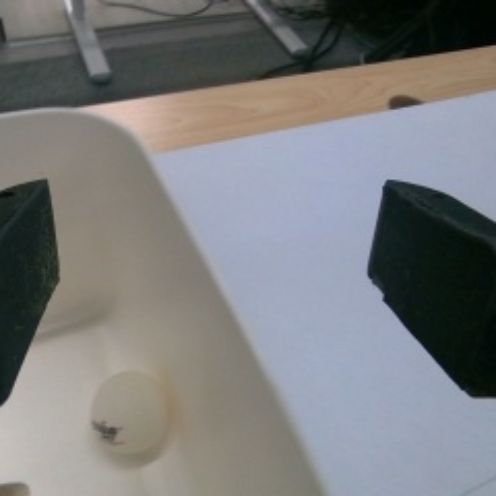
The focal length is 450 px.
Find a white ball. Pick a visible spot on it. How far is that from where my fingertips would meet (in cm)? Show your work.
Where the fingertips would meet: pixel (205, 228), depth: about 10.8 cm
White ball: pixel (129, 406), depth: about 24.8 cm
Forward = object depth - fingertip depth = 24.8 - 10.8 = 14.0 cm
Right of the fingertips: about -3.6 cm
Down from the fingertips: about 9.2 cm
Total distance = sqrt(forward^2 + right^2 + down^2) = sqrt(14.0^2 + (-3.6)^2 + 9.2^2) = 17.1 cm
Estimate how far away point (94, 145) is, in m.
0.183
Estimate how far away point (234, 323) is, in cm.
13.0
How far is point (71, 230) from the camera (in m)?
0.224
